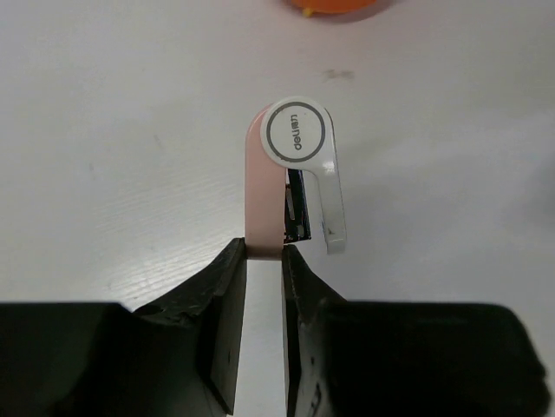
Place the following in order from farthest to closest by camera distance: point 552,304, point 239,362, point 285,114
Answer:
point 552,304 > point 285,114 > point 239,362

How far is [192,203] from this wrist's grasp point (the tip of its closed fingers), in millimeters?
166

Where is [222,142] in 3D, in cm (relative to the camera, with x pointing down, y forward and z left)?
(-6.1, 30.3, 4.9)

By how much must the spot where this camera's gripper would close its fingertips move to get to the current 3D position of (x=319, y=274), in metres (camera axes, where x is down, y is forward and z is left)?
(0.037, 0.144, -0.042)

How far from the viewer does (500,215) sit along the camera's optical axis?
0.30 metres

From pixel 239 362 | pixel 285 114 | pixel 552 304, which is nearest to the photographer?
pixel 239 362

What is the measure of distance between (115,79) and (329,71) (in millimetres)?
196

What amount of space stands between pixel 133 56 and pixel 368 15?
0.22 m

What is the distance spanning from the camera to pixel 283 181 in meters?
0.13

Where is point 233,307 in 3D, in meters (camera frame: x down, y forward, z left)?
(0.022, 0.077, 0.010)

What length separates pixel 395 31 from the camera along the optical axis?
313 millimetres

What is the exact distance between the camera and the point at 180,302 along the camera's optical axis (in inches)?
3.16

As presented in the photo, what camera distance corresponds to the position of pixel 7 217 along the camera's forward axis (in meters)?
0.30

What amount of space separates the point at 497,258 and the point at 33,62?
453 mm

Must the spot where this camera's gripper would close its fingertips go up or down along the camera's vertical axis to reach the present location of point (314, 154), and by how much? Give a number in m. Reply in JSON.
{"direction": "up", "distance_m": 0.037}

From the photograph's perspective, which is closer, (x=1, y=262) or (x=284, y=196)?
(x=284, y=196)

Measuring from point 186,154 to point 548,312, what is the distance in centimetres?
34.3

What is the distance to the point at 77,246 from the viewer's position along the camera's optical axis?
29.5 centimetres

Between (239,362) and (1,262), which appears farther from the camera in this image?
(1,262)

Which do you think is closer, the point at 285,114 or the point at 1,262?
the point at 285,114

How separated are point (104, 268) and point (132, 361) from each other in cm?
29.9

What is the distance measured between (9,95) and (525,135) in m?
0.47

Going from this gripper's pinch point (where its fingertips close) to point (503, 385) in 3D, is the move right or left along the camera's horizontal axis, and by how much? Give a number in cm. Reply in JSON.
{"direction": "right", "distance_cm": 3.0}

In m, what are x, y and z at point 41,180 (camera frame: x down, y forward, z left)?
(-0.028, 0.300, 0.211)

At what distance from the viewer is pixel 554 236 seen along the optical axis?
296 mm

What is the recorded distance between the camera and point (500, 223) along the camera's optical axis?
297mm

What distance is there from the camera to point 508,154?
30.3 centimetres
